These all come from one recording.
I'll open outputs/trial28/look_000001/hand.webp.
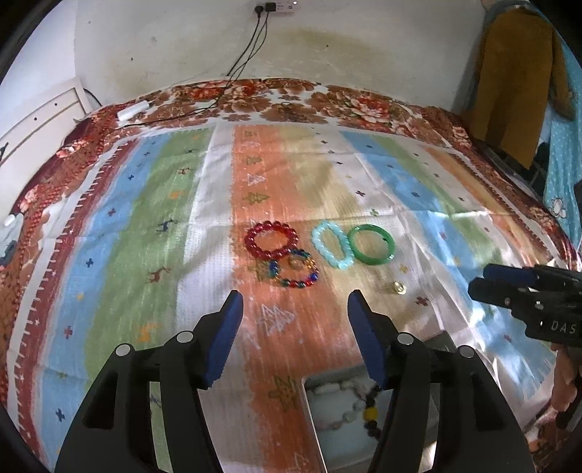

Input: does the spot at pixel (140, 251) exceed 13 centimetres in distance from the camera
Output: Yes.
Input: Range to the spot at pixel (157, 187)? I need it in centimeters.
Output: 35.7 centimetres.
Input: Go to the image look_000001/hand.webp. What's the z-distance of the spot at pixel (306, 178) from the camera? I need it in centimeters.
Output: 41.7 centimetres.
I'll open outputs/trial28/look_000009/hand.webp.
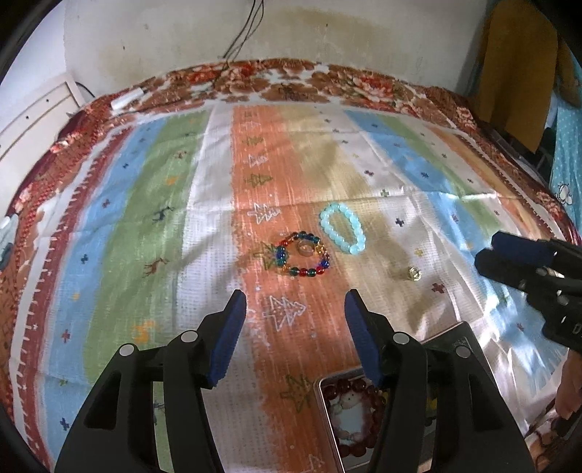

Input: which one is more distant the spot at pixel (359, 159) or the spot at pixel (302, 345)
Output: The spot at pixel (359, 159).
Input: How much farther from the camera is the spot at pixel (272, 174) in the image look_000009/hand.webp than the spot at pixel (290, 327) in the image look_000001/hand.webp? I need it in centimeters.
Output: 12.1 centimetres.
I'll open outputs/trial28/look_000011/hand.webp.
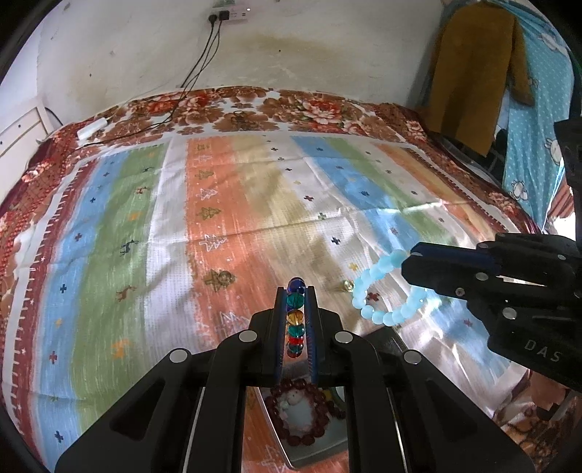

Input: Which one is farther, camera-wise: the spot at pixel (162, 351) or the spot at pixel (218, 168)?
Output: The spot at pixel (218, 168).
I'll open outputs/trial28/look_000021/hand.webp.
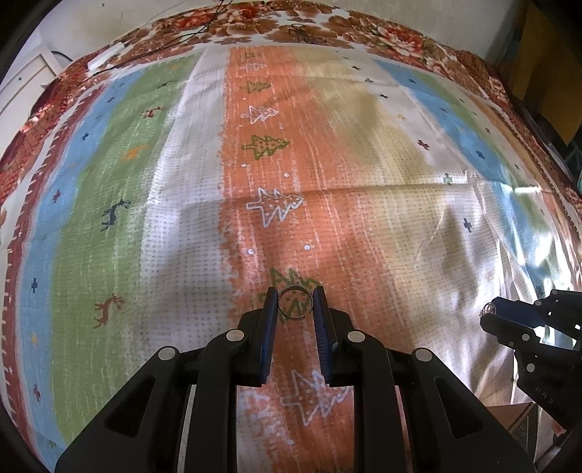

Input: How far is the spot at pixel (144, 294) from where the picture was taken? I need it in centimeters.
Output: 12.6 centimetres.
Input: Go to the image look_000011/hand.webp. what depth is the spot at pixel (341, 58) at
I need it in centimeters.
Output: 81.5 centimetres.
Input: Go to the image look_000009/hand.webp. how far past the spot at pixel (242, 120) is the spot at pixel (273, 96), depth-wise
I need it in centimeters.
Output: 13.7 centimetres.
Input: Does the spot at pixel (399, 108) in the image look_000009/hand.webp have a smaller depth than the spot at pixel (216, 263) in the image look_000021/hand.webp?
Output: No.
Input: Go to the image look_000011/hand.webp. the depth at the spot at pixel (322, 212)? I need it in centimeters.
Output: 40.8 centimetres.
